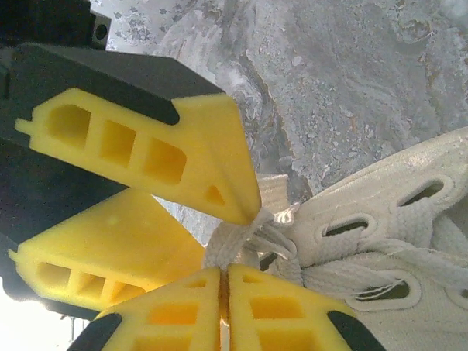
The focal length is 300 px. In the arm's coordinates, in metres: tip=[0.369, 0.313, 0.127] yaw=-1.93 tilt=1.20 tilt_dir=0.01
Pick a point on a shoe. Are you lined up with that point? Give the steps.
Shoe: pixel (390, 235)
Where the gripper would land if lowered straight down: (366, 315)
Error right in the picture ≈ 0.039 m
Error up in the picture ≈ 0.017 m
Picture right, in the arm's axes = (cos(yaw), sin(yaw)) = (cos(-1.93), sin(-1.93)) = (-0.352, -0.936)
Picture up, in the arm's axes = (-sin(yaw), cos(yaw)) = (0.936, -0.352)
Move = error right × picture right + error up × picture up = 0.039 × (-0.352, -0.936) + 0.017 × (0.936, -0.352) = (0.002, -0.042) m
New position = tip + move = (0.369, 0.313) + (0.002, -0.042) = (0.371, 0.271) m
Length of the move = √(0.002² + (-0.042)²) = 0.042 m
Lined up (within 0.02 m)? 0.042 ≥ 0.02, so no
